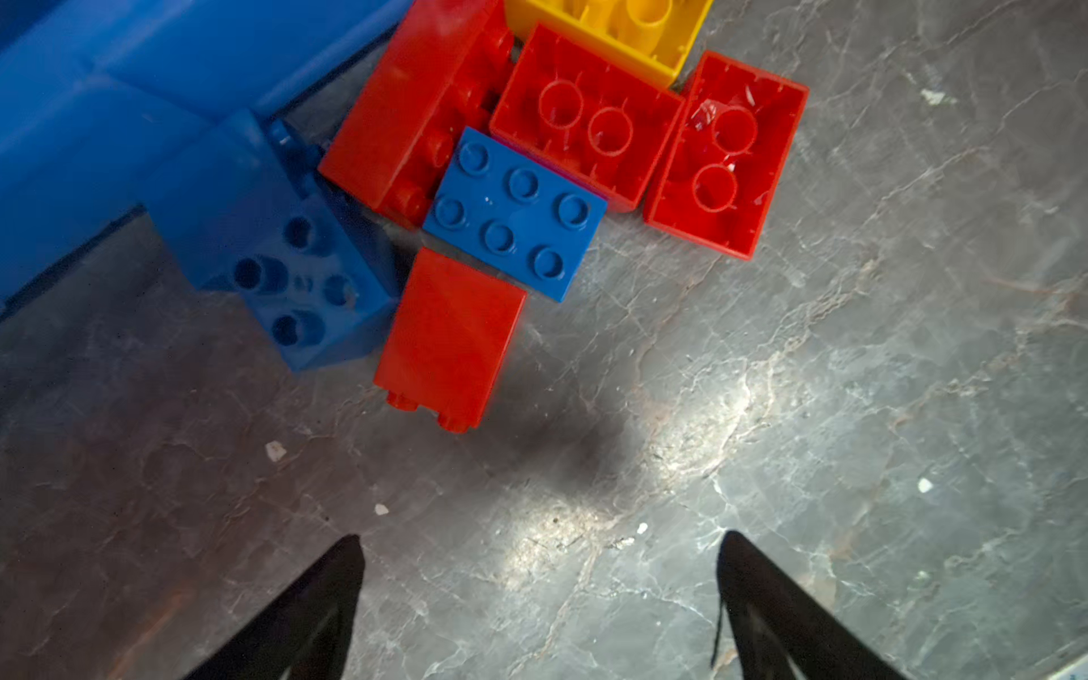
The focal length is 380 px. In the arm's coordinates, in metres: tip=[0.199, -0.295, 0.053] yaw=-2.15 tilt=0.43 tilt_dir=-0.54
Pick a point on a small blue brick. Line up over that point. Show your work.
Small blue brick: at (511, 213)
Spot straight below the gripper: (542, 480)
Offset right in the image: about -0.009 m
Offset up in the image: about 0.084 m
Image right, in the arm's axes = (cos(yaw), sin(yaw)) = (cos(-2.15), sin(-2.15)) = (-0.547, -0.837)
Image up, in the arm's axes = (-sin(yaw), cos(yaw)) = (0.837, -0.547)
Move = offset right * image right + offset up * image up = -0.009 * (-0.547, -0.837) + 0.084 * (0.837, -0.547) = (0.075, -0.038) m
Target = tip + move = (0.199, -0.295) + (0.075, -0.038) = (0.274, -0.333) m
Length of the move = sqrt(0.075^2 + (-0.038)^2) = 0.084 m
Lined up before moving (within 0.02 m)? 0.084 >= 0.02, so no
